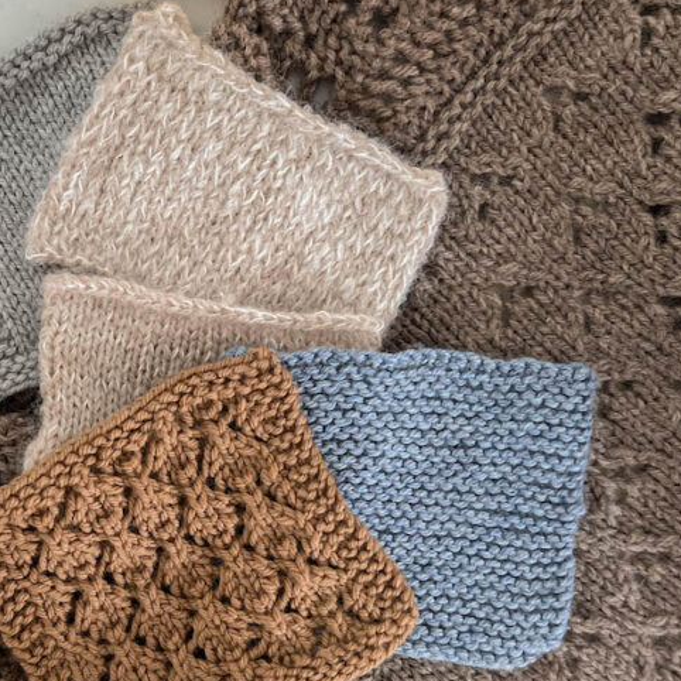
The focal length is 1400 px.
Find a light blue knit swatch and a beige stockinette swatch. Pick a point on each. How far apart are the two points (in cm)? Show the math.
Light blue knit swatch: at (461, 485), depth ≈ 48.7 cm
Beige stockinette swatch: at (212, 231), depth ≈ 49.6 cm
Gap across the image ≈ 12.4 cm
Depth gap = 49.6 - 48.7 = 0.9 cm
Straight-line distance = sqrt(gap across the image^2 + depth gap^2) = sqrt(12.4^2 + 0.9^2) = 12.4 cm
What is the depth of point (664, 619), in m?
0.503
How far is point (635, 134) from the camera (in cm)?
50.4
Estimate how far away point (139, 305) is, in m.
0.489
